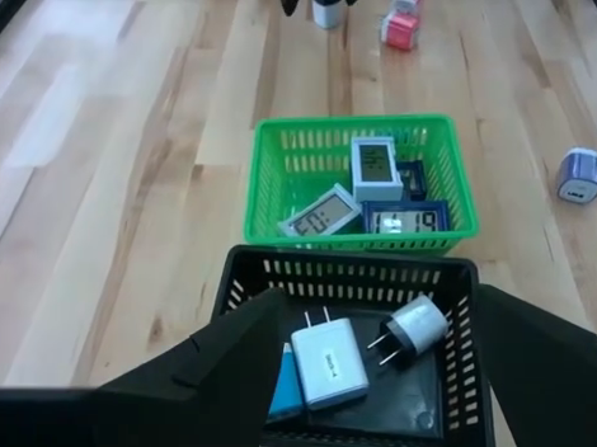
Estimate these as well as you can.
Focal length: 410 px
Prompt: How far from the tips of my gripper is the black basket at (422,414)? [metres]
Response: 0.176 metres

Prompt: How far sideways must you move the gripper to be aligned with the white charger at (323,342)? [metres]
Response: 0.024 metres to the left

Prompt: Gripper-frame vertical error to the white charger at (323,342)? [metres]
Response: 0.094 metres down

Prompt: Along the line the hand is pointing, how far ahead of the fingertips does the white-and-black cylindrical plug at (415,326) lie? [metres]
Response: 0.122 metres

Prompt: Robot, how far forward along the gripper's axis is the white charger at (323,342) from your fingertips? [metres]
Response: 0.116 metres

Prompt: How far is the white-and-black cylindrical plug at (415,326) laterally from where the fingertips are? [metres]
Response: 0.033 metres to the right

Prompt: wrist view, fingers at the white-and-black cylindrical plug at (415,326), up or down?
Response: down

